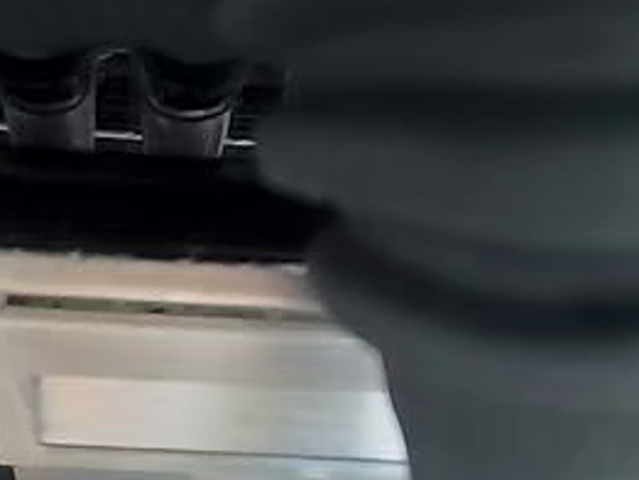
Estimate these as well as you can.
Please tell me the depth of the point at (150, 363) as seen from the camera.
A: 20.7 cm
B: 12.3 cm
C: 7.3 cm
B
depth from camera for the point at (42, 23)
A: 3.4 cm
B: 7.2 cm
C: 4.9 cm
B
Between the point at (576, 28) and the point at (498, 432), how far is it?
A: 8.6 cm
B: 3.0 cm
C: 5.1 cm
B
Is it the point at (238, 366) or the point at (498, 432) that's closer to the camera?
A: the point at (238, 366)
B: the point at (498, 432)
B
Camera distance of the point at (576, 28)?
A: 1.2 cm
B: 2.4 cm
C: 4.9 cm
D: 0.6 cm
C
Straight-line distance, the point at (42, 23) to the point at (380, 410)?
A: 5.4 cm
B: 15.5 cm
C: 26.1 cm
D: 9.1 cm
D
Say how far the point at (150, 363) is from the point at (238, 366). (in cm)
1.5 cm.
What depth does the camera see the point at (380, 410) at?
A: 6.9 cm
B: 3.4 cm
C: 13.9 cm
C
